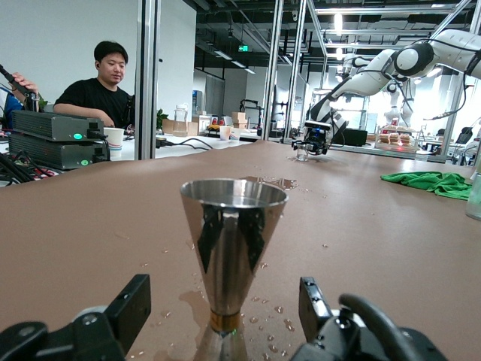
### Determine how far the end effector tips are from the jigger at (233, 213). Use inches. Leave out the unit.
3

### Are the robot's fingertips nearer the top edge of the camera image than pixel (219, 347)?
yes

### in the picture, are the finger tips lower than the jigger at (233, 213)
yes

